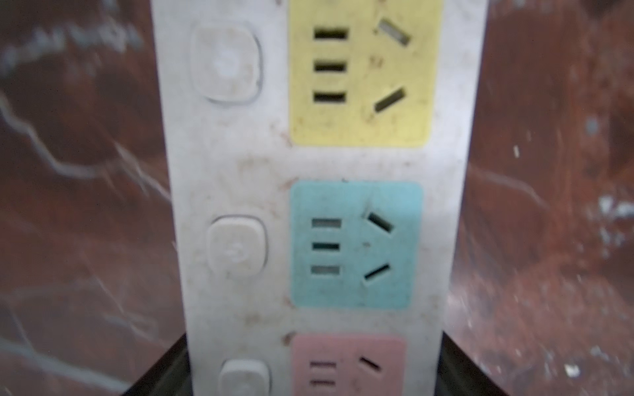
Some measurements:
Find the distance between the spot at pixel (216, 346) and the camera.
I'd estimate 65 millimeters.
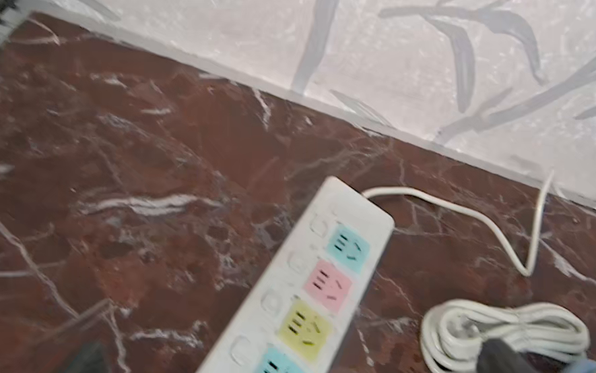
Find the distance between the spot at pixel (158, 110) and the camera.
I'd estimate 491 millimeters.
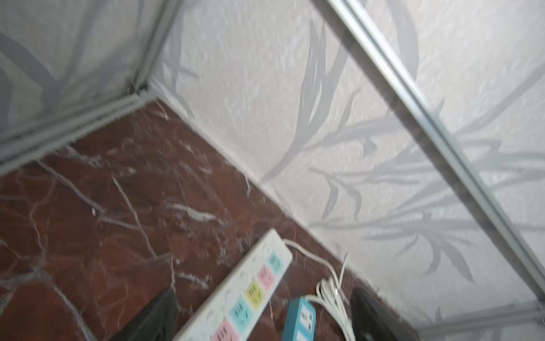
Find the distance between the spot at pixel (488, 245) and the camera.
I'd estimate 605 millimeters.
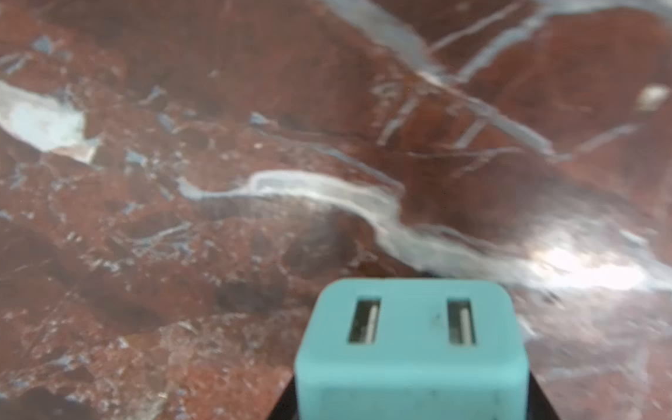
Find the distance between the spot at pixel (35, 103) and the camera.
I'd estimate 92 millimeters.
